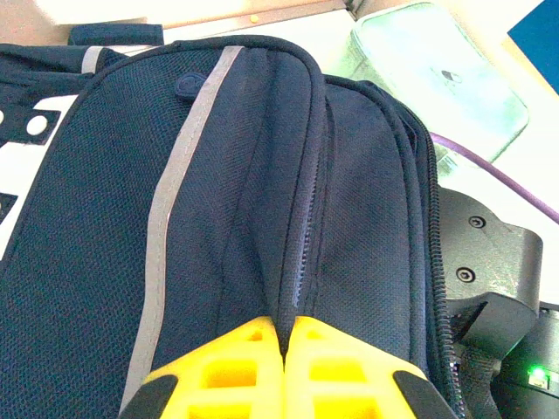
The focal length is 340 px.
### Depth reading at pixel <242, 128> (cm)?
13

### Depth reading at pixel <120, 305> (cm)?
13

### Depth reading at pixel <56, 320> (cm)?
13

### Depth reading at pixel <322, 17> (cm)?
57

